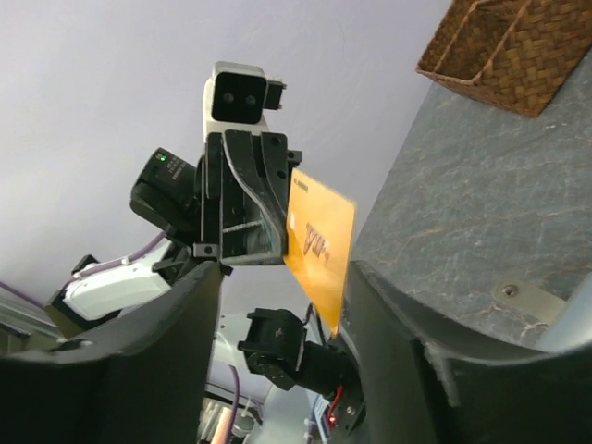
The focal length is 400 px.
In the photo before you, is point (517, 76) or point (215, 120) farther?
point (517, 76)

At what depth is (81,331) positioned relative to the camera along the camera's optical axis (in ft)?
1.68

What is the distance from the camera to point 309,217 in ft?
0.64

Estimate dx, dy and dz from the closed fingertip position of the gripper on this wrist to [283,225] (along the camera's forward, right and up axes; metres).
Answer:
(0.084, -0.003, 0.016)

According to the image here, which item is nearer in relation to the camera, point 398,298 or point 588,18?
point 398,298

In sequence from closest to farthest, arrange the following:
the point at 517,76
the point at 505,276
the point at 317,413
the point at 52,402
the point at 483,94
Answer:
the point at 52,402 → the point at 505,276 → the point at 517,76 → the point at 483,94 → the point at 317,413

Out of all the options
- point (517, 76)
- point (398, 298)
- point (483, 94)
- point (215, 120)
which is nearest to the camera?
point (398, 298)

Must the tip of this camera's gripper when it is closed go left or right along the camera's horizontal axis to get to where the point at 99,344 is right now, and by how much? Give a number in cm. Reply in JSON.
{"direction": "left", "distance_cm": 3.2}

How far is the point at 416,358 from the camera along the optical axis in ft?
0.24

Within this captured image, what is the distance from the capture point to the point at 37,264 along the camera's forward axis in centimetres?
78.1

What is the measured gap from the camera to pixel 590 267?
0.28m

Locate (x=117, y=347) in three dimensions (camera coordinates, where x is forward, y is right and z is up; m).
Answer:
(0.071, -0.032, -0.023)

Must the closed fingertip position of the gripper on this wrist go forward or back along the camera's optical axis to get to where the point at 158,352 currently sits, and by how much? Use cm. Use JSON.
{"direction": "back", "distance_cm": 7.0}

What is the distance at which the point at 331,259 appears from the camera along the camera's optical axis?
169 mm

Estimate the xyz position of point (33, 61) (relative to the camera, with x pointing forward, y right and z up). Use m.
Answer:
(0.737, -0.495, 0.303)

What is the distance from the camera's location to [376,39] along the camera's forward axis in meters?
0.82

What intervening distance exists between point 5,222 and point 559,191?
899mm

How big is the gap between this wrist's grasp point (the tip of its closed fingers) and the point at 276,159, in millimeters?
162

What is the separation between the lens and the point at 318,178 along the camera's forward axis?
84.1 centimetres

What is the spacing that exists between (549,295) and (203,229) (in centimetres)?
26.5

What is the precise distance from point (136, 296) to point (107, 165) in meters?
0.41

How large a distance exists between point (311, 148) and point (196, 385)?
750 millimetres

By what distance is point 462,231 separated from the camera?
1.489 ft

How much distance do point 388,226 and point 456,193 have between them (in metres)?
0.17

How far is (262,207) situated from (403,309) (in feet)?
0.53

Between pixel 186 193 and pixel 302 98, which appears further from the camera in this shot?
pixel 302 98

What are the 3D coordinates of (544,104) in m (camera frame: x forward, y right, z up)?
(0.408, 0.252, 0.119)
